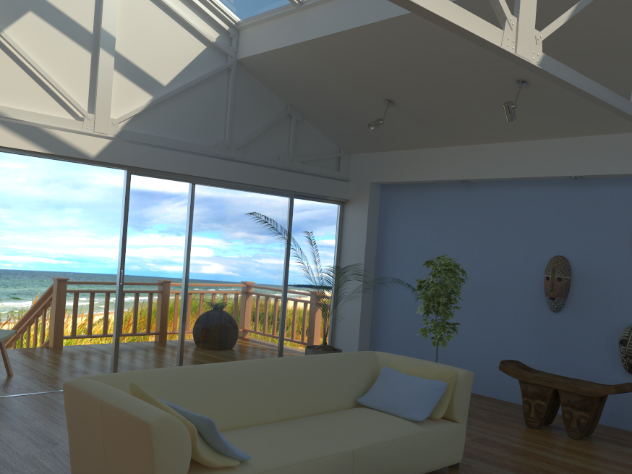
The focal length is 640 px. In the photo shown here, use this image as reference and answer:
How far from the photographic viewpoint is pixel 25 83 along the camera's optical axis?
519cm

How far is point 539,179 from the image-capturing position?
625cm

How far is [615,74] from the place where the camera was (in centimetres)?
491

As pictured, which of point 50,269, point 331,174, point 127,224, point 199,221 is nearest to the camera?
point 127,224

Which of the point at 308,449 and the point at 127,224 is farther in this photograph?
the point at 127,224

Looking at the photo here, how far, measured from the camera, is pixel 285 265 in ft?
23.6

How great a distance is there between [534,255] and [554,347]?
0.90 meters

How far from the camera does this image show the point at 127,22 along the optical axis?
5.79 m

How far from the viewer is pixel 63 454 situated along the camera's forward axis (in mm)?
3891

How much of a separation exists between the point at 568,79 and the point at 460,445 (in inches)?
91.2

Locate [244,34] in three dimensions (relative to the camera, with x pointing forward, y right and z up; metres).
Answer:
(6.53, -0.73, 2.05)

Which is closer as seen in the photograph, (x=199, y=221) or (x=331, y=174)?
(x=199, y=221)

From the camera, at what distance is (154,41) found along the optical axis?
5.99 metres

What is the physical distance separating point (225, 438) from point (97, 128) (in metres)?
3.49

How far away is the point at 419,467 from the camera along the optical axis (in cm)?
377

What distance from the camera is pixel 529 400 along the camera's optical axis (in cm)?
543

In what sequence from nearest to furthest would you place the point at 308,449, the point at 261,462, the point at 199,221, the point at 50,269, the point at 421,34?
the point at 261,462 → the point at 308,449 → the point at 421,34 → the point at 199,221 → the point at 50,269

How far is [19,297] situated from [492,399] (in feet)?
28.4

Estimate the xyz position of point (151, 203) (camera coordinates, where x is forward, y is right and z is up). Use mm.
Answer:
(5992, -1543, 312)

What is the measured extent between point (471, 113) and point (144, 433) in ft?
14.9

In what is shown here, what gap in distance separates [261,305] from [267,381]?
123 inches

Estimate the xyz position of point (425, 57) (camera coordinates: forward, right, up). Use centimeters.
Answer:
(550, 93, 152)

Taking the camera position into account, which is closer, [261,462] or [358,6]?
[261,462]
